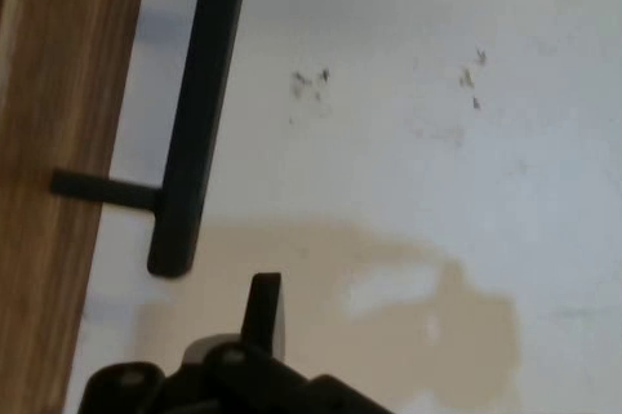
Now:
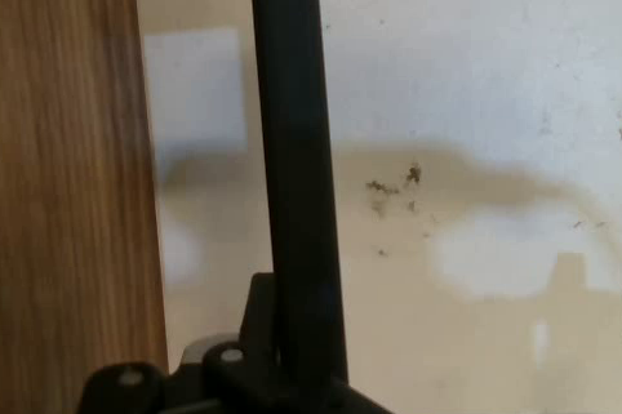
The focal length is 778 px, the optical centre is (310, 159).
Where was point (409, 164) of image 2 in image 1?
[323, 67]
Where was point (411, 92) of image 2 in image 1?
[337, 21]
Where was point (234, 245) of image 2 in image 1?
hidden
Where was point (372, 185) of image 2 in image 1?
[295, 75]
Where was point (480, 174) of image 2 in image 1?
[368, 85]
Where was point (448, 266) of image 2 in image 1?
[332, 140]
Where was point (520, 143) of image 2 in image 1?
[398, 71]
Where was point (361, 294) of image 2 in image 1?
[271, 146]
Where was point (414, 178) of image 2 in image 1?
[324, 78]
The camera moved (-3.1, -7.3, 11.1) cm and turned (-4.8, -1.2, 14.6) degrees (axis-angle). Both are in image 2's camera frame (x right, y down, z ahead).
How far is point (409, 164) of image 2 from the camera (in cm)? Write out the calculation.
In image 1: (323, 67)
Lens distortion: small
Corrected for the turn = (323, 67) rotated by (4.8, 1.2, -14.6) degrees = (307, -2)
Disparity in y = -2 - 164 = -166 px
Pixels from centre = -2 - 159 = -161 px
Depth = (focal length × move down - pixels from centre × move ahead) / disparity = (778 × (-7.3) - (-161) × 11.1) / (-166) = (-5679.4 - (-1787.1)) / (-166) = -3892.3 / (-166) = 23.4 cm
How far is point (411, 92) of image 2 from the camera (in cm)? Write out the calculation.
In image 1: (337, 21)
Lens distortion: small
Corrected for the turn = (337, 21) rotated by (4.8, 1.2, -14.6) degrees = (309, -51)
Disparity in y = -51 - 92 = -143 px
Pixels from centre = -51 - 159 = -210 px
Depth = (focal length × move down - pixels from centre × move ahead) / disparity = (778 × (-7.3) - (-210) × 11.1) / (-143) = (-5679.4 - (-2331)) / (-143) = -3348.4 / (-143) = 23.4 cm
